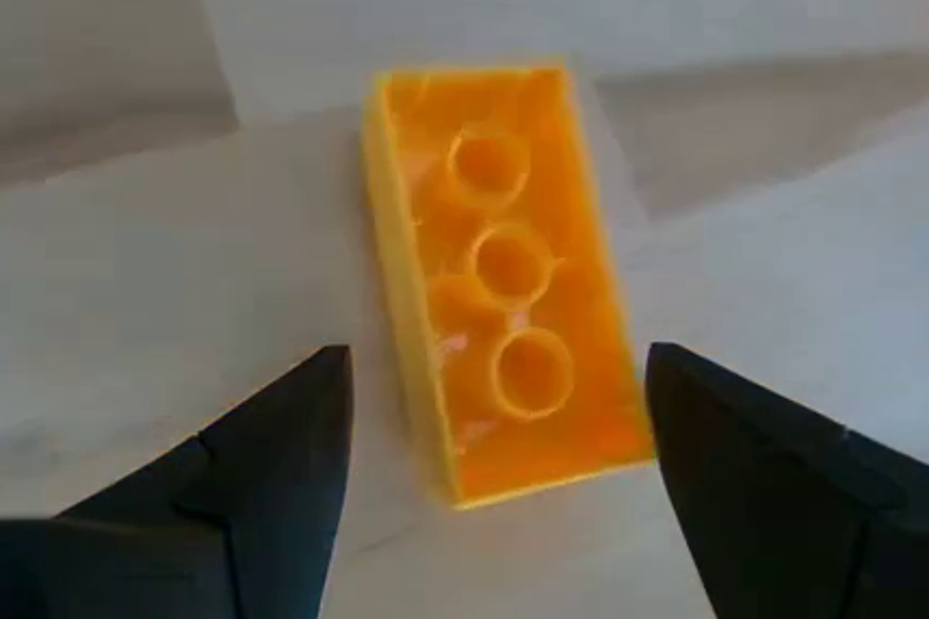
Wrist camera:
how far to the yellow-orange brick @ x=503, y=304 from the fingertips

1.1 centimeters

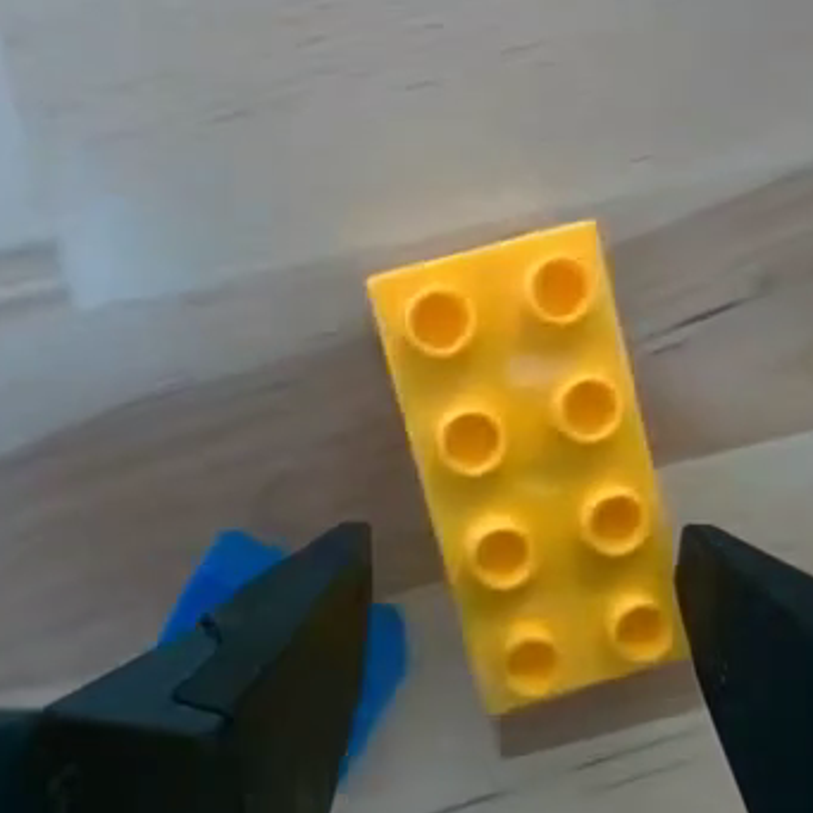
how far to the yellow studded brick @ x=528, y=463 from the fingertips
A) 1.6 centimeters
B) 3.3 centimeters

A

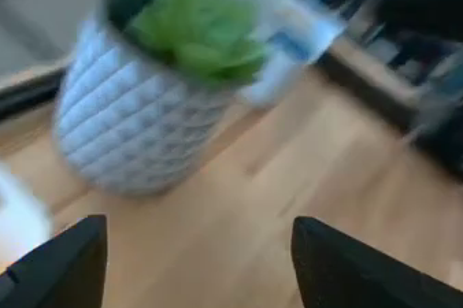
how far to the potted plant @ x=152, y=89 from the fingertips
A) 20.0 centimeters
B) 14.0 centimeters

A

